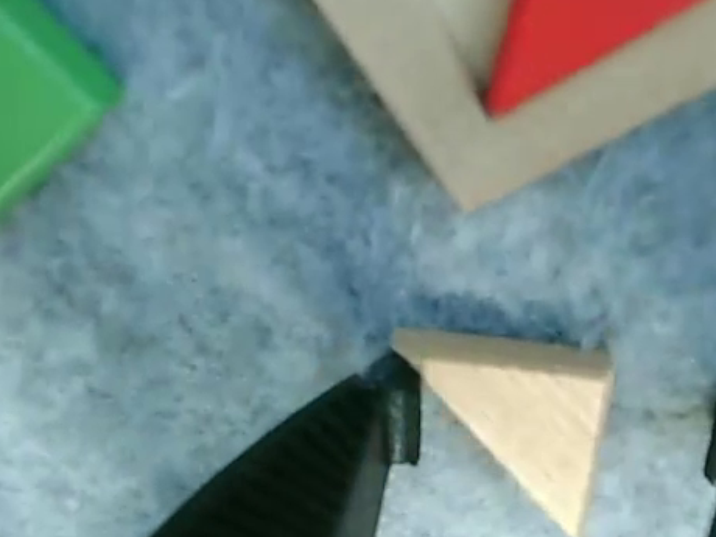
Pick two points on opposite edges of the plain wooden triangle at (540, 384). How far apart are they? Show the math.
Physical span: about 2.1 cm
Endpoints: (480, 441), (581, 348)
Span in the image = sqrt((581 - 480)^2 + (441 - 348)^2) = 137 px
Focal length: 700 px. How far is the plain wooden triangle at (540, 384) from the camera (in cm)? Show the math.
Depth = focal length * physical span / span in the image = 700 * 2.1 / 137 = 10.7 cm
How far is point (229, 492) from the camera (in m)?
0.088
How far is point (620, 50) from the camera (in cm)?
8.0
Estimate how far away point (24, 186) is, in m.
0.099
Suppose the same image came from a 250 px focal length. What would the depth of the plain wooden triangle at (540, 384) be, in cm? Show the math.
Depth = focal length * physical span / span in the image = 250 * 2.1 / 137 = 3.8 cm
